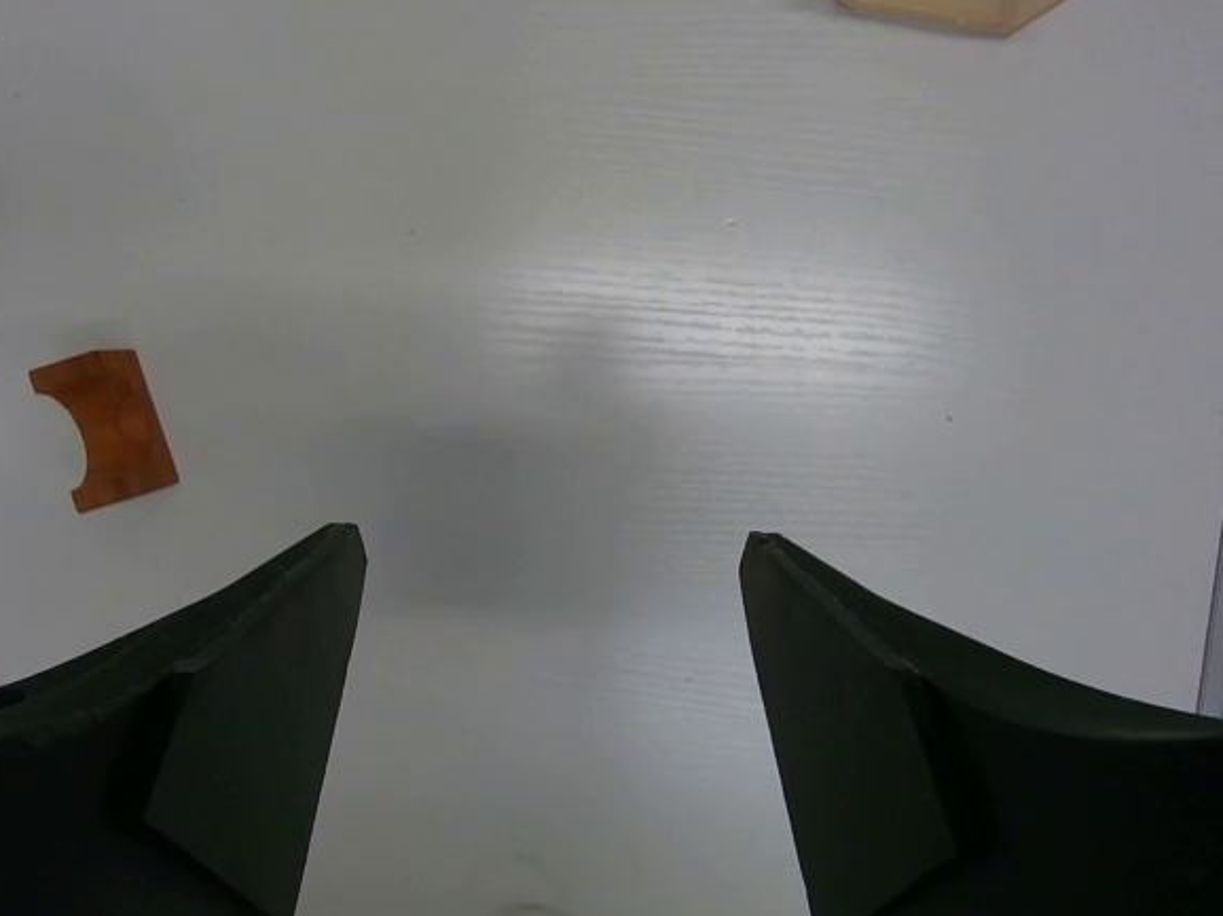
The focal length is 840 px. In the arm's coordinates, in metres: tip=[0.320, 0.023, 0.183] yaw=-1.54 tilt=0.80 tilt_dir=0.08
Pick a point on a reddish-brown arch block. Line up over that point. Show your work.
Reddish-brown arch block: at (102, 388)
Going straight down, the gripper lands at: (575, 452)
Gap right in the image ≈ -0.190 m
Gap up in the image ≈ 0.028 m
Image right, in the arm's axes = (cos(yaw), sin(yaw)) = (cos(-1.54), sin(-1.54)) = (0.031, -1.000)
Image up, in the arm's axes = (-sin(yaw), cos(yaw)) = (1.000, 0.031)
Move = gap right * image right + gap up * image up = -0.190 * (0.031, -1.000) + 0.028 * (1.000, 0.031) = (0.022, 0.191) m
Target = tip + move = (0.320, 0.023) + (0.022, 0.191) = (0.342, 0.214) m
Length of the move = sqrt(0.022^2 + 0.191^2) = 0.192 m
Lined up before moving (within 0.02 m)? 0.192 >= 0.02, so no
